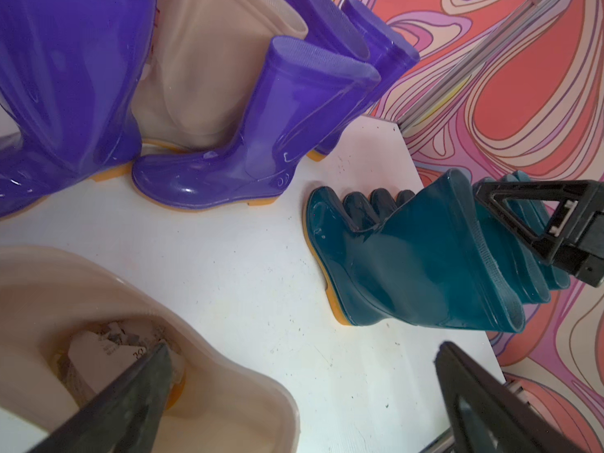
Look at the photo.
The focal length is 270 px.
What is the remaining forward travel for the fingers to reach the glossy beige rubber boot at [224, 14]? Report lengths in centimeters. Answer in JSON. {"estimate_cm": 29.8}
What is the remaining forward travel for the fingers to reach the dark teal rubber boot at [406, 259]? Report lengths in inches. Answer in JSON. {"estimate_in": 9.1}
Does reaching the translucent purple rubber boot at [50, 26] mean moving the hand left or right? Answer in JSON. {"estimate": "left"}
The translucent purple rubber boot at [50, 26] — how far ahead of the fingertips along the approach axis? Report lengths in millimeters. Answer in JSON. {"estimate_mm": 168}
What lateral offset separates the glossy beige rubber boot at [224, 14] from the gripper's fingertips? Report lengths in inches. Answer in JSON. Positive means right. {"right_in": -3.4}
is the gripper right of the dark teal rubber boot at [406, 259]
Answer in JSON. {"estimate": false}
